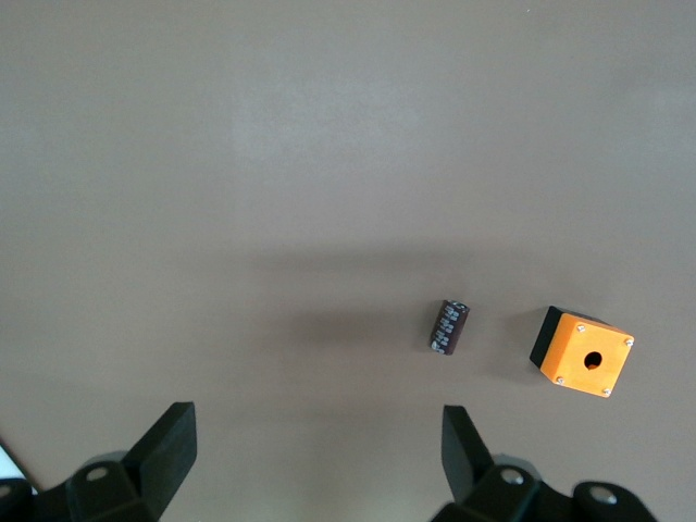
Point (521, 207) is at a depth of 0.501m.
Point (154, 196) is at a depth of 0.489m.
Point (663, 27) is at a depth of 0.464m.
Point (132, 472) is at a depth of 0.114m.
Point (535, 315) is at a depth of 0.529m.
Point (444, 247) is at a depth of 0.508m.
